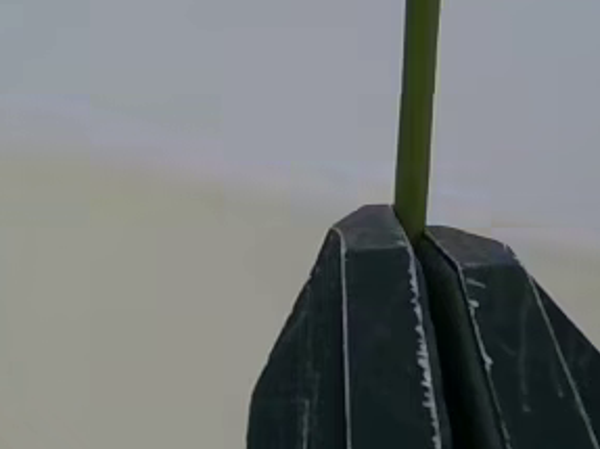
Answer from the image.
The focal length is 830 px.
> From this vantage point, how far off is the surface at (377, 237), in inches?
It's about 3.2 in away.
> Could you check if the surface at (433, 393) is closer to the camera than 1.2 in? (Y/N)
N
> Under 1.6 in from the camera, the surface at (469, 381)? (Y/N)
N
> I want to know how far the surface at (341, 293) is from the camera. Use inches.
It's about 2.9 in away.
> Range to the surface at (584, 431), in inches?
Approximately 2.5 in.
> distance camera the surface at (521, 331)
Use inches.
2.7 in or so.
